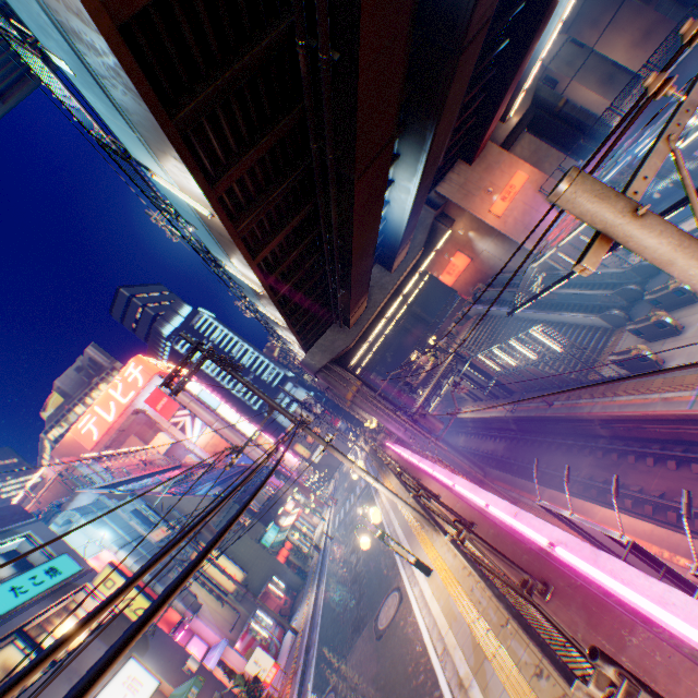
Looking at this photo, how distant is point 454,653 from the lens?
21.2ft

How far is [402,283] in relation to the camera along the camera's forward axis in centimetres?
2822

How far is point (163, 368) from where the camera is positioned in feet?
169

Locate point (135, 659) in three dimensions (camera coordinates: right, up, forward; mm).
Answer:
(-7159, -10419, 11719)

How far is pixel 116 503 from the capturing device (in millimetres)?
20766

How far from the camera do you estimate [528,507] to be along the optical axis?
17891 mm

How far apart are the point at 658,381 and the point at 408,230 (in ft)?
48.7

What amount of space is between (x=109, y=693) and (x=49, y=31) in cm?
1597

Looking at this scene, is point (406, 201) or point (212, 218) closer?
point (212, 218)

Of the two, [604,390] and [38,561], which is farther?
[604,390]

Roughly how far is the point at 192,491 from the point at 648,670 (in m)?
29.5

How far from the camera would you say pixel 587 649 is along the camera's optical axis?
1.94 metres

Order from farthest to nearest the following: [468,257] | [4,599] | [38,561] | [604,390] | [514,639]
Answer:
1. [468,257]
2. [604,390]
3. [38,561]
4. [4,599]
5. [514,639]

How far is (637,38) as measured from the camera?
105 ft

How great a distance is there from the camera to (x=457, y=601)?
24.2 ft

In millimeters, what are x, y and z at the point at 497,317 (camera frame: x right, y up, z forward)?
(12204, 2548, 28609)

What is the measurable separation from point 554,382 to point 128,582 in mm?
25995

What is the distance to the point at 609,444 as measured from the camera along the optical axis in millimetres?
17562

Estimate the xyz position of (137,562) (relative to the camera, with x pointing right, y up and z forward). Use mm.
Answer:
(-10525, -10634, 17406)

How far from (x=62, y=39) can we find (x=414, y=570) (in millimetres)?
13417

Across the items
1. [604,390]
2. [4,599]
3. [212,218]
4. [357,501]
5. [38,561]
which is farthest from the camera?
[357,501]

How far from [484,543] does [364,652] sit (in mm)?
8719

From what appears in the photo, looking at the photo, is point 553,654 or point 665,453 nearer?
point 553,654
